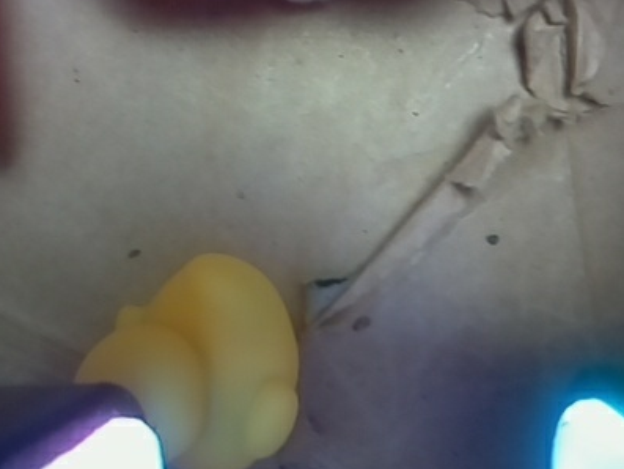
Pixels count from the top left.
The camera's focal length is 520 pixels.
Could you tell me how far apart pixel <297, 241> and the paper near <522, 85> really are? Give it in m. -> Approx. 0.046 m
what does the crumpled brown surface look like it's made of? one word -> Paper
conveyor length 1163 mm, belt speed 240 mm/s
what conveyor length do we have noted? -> 1163 mm
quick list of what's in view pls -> Yellow rubbery object, creased brown sheet, glossy gripper tips, dark red edges up top
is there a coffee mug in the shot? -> No, there's no coffee mug in view.
